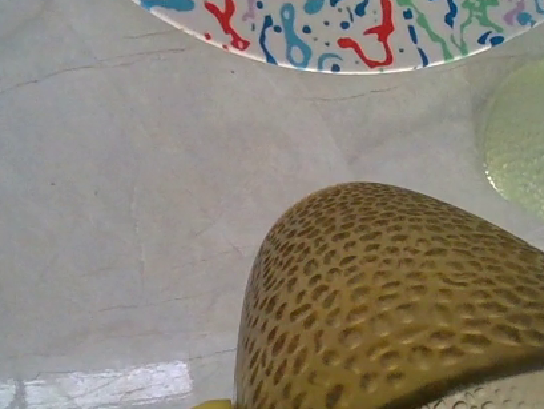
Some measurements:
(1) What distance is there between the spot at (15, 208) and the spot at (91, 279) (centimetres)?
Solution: 4 centimetres
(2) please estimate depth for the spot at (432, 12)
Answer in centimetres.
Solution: 18 centimetres
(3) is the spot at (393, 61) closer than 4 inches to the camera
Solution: No
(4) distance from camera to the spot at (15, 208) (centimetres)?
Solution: 18 centimetres
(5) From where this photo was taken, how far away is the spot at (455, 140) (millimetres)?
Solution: 209 millimetres
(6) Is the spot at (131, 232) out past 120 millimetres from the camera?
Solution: Yes
